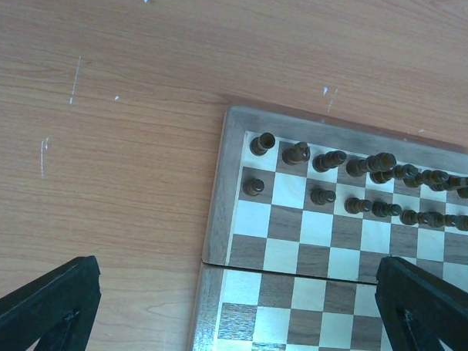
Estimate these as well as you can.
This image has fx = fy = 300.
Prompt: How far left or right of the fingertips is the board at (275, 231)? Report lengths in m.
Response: right: 0.034 meters

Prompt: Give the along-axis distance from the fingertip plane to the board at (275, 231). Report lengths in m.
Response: approximately 0.149 meters

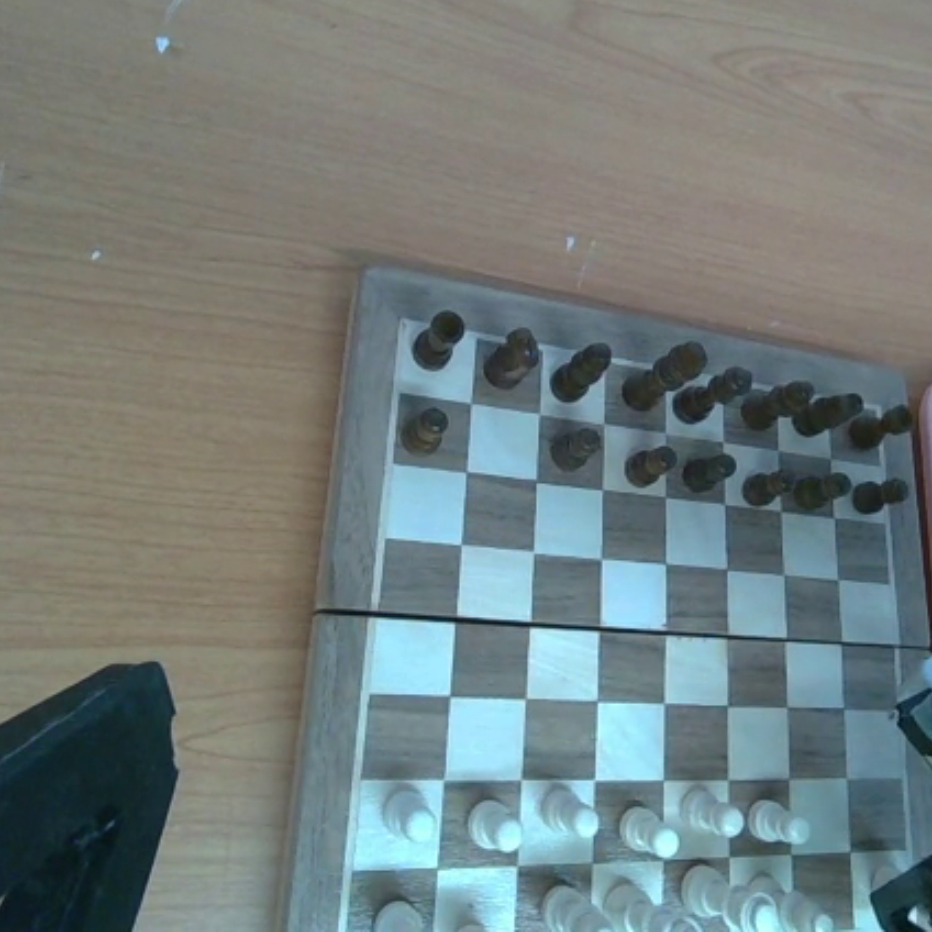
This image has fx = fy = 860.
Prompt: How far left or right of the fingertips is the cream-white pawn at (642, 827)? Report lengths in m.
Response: right: 0.029 meters

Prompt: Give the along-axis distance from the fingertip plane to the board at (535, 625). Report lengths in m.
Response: approximately 0.207 meters

